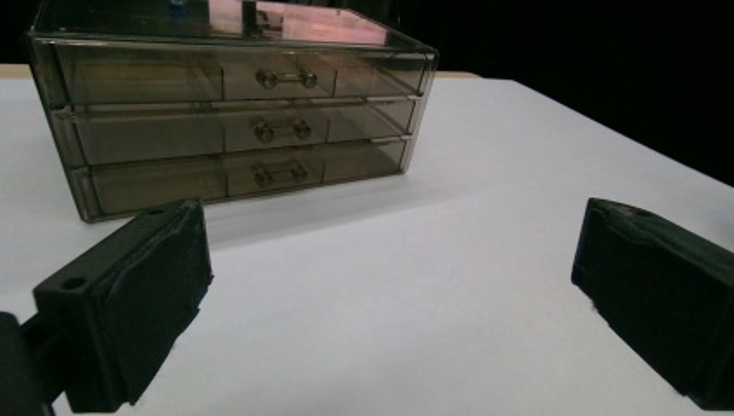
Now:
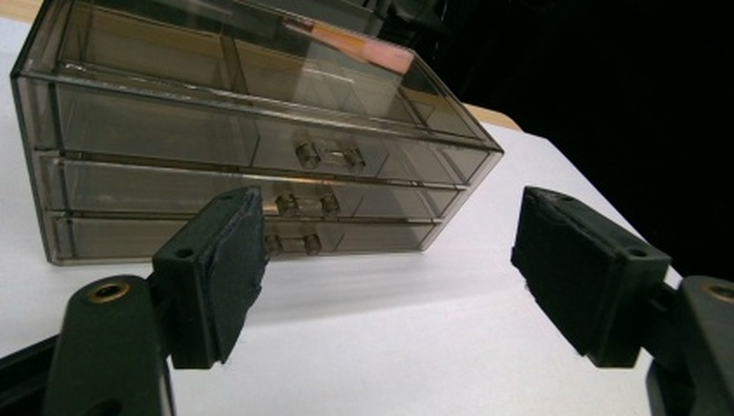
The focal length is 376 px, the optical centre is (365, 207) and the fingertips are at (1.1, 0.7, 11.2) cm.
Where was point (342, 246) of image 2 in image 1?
[328, 176]
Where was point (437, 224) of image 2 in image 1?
[407, 141]
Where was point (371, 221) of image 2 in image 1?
[342, 144]
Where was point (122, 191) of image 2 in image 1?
[126, 140]
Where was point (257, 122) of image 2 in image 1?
[216, 52]
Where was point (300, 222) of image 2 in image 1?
[282, 153]
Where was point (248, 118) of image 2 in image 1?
[208, 50]
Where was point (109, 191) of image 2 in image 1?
[117, 142]
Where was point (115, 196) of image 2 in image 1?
[122, 147]
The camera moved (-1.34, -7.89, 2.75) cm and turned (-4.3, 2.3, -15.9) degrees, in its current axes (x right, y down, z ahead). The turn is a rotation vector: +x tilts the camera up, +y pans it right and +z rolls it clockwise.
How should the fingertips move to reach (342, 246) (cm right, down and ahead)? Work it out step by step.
Same point in image 1: (328, 176)
Lens distortion: small
With the camera's turn undone = (328, 176) rotated by (4.3, -2.3, 15.9) degrees = (326, 136)
Disparity in y = 136 - 246 = -110 px
Pixels from centre = 136 - 207 = -71 px
Depth = (focal length * move down - pixels from centre * move ahead) / disparity = (376 * (-7.89) - (-71) * 2.75) / (-110) = (-2966.64 - (-195.25)) / (-110) = -2771.39 / (-110) = 25.2 cm
Right of the camera = (x - centre x) * depth / focal length = (342 - 365) * 25.2 / 376 = -1.5 cm
Down from the camera = (y - centre y) * depth / focal length = (246 - 207) * 25.2 / 376 = 2.6 cm
Offset = (right, down, depth) - fingertips = (-1.5, 2.6, 25.2) - (1.1, 0.7, 11.2) = (-2.6, 1.9, 14.0) cm
Between the fingers? no
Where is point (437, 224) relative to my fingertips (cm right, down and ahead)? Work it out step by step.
Same point in image 1: (407, 141)
Lens distortion: small
With the camera's turn undone = (407, 141) rotated by (4.3, -2.3, 15.9) degrees = (413, 124)
Disparity in y = 124 - 224 = -100 px
Pixels from centre = 124 - 207 = -83 px
Depth = (focal length * move down - pixels from centre * move ahead) / disparity = (376 * (-7.89) - (-83) * 2.75) / (-100) = (-2966.64 - (-228.25)) / (-100) = -2738.39 / (-100) = 27.4 cm
Right of the camera = (x - centre x) * depth / focal length = (437 - 365) * 27.4 / 376 = 5.2 cm
Down from the camera = (y - centre y) * depth / focal length = (224 - 207) * 27.4 / 376 = 1.2 cm
Offset = (right, down, depth) - fingertips = (5.2, 1.2, 27.4) - (1.1, 0.7, 11.2) = (4.1, 0.5, 16.2) cm
Between the fingers? no
